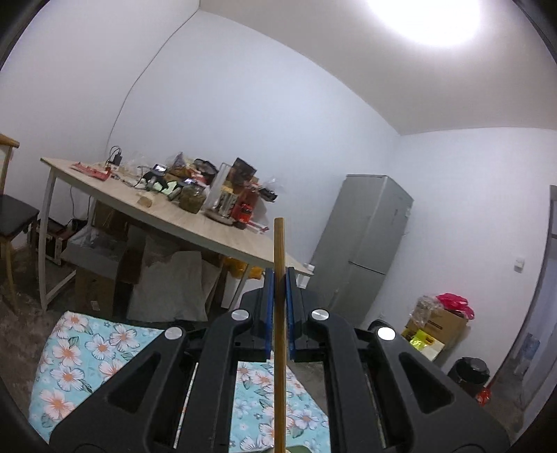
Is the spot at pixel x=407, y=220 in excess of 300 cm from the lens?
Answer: no
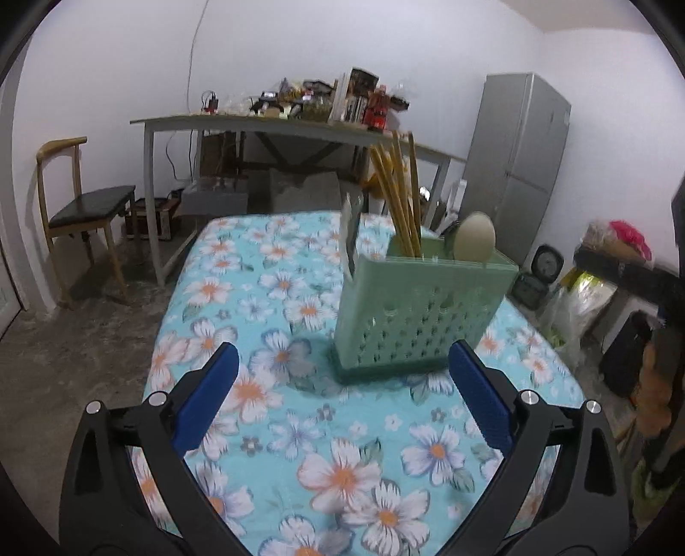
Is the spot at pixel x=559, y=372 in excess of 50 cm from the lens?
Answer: no
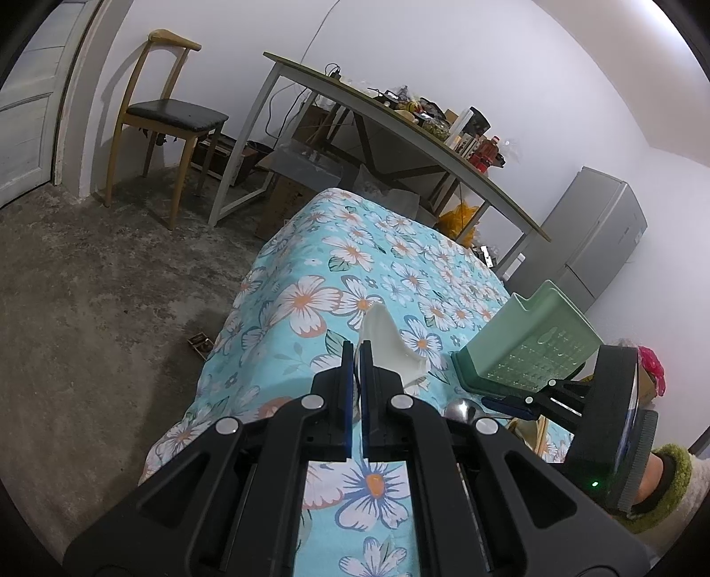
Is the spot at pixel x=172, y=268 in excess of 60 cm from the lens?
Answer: yes
